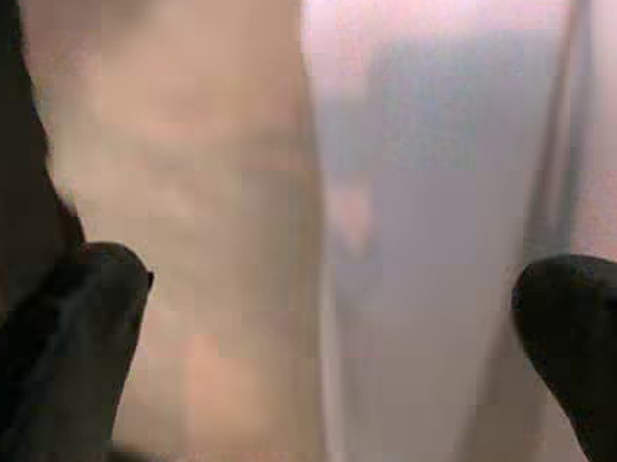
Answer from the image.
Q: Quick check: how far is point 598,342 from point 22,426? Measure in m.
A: It comes to 0.07 meters.
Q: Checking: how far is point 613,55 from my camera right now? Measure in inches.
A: The depth is 4 inches.
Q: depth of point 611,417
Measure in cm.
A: About 8 centimeters.
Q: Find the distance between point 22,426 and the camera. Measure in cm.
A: The depth is 6 centimeters.
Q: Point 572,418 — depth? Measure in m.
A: 0.09 meters.
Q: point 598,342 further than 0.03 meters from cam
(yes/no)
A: Yes
